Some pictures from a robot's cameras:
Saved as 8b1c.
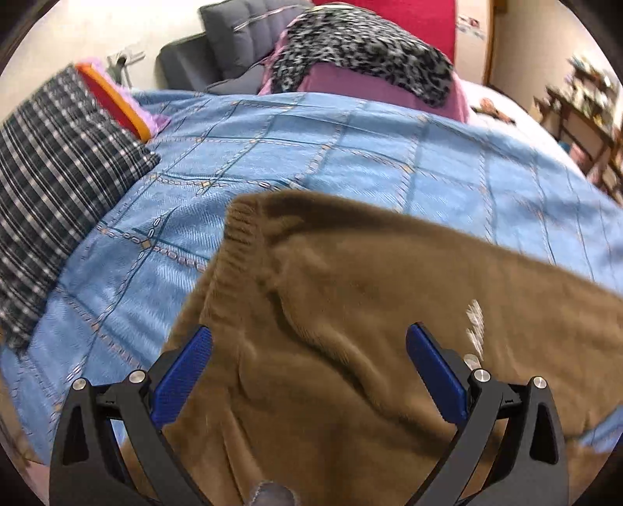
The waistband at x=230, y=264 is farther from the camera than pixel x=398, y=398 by 5.3 centimeters.
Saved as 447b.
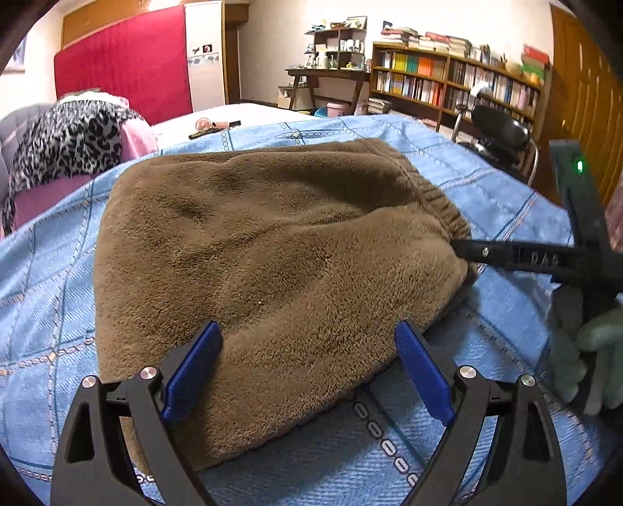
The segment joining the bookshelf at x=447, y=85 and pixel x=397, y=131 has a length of 168.1 centimeters.
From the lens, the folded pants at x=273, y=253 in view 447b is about 13.6 centimeters away.
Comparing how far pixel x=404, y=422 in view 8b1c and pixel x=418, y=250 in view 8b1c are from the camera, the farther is pixel x=418, y=250 in view 8b1c.
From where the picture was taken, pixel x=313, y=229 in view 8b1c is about 23.4 centimeters away.
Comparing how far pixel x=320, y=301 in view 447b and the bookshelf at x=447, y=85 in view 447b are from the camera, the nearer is pixel x=320, y=301 in view 447b.
